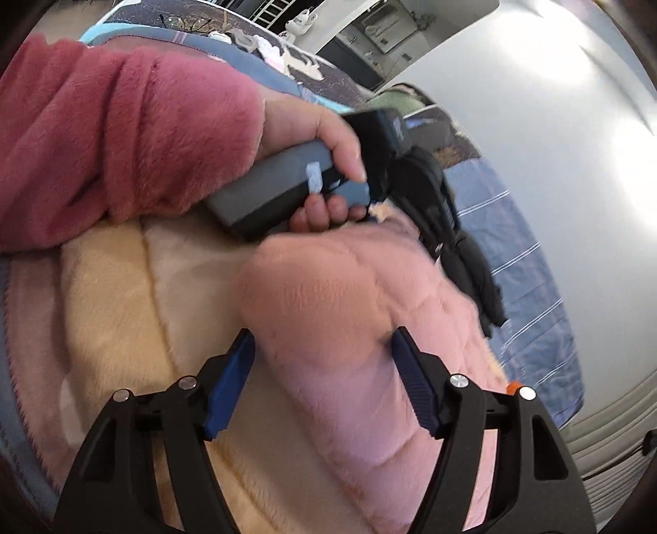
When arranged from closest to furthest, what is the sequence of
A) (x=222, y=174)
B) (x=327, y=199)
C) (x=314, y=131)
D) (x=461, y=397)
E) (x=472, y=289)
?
(x=461, y=397) → (x=222, y=174) → (x=314, y=131) → (x=327, y=199) → (x=472, y=289)

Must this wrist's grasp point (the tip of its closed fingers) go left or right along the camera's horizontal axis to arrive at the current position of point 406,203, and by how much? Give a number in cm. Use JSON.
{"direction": "right", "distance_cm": 5.8}

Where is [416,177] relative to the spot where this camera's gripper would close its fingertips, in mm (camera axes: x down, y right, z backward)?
(-97, 60, -24)

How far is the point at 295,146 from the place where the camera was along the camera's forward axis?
0.444ft

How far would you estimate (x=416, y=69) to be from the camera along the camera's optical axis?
4.249ft

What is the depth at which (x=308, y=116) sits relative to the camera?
0.428ft

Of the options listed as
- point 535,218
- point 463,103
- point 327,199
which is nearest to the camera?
point 327,199

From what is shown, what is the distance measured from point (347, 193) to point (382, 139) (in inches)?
1.70

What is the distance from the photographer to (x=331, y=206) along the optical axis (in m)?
0.16

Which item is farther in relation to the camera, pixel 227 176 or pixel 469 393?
pixel 227 176

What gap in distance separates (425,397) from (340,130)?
5.58 inches

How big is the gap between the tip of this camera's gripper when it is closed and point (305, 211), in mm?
75

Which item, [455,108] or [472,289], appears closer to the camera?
[472,289]

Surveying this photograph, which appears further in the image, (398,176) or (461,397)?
(398,176)

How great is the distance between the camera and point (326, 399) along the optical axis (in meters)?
0.10

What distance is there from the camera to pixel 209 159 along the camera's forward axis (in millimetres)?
99

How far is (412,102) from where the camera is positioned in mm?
1172

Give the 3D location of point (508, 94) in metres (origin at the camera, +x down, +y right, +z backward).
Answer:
(-1.060, 1.121, -0.948)

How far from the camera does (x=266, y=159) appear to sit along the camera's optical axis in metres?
0.13

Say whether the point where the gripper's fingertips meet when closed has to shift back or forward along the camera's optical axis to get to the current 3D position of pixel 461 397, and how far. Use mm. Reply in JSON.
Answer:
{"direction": "back", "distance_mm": 66}

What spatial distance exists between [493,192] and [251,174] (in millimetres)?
1231

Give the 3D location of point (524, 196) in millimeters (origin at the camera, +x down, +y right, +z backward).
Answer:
(-369, 1034, -964)

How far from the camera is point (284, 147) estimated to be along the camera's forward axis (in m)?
0.13

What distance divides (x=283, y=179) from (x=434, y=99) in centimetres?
165.2

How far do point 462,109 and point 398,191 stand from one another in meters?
1.52

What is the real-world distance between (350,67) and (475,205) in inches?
96.97

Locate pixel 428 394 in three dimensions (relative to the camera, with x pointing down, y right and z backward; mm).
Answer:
(42, 34, -72)
